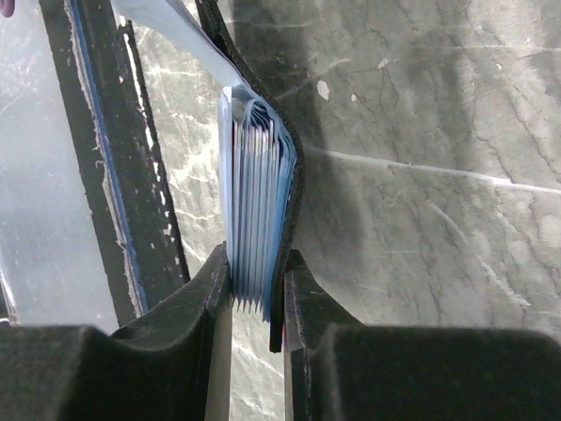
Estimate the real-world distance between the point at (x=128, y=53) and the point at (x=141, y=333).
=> 24.6 cm
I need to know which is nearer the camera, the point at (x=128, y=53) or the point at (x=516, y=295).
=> the point at (x=516, y=295)
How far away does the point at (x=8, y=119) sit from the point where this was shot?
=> 46.6 cm
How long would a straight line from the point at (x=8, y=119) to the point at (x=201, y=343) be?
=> 51.9 cm
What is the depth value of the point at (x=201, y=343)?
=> 6.5 cm
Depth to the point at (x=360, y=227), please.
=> 17.2 cm
